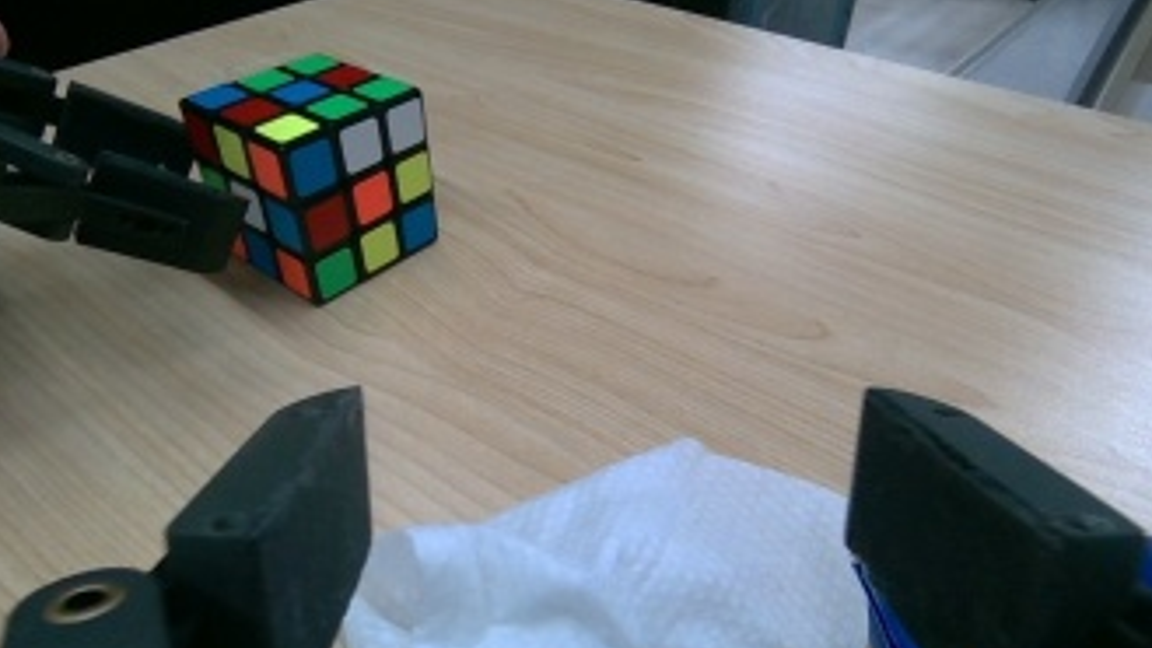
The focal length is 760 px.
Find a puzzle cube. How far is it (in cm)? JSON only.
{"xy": [306, 131], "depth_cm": 22.2}
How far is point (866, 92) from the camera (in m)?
0.383
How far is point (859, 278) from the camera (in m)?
0.264
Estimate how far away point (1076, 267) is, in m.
0.268
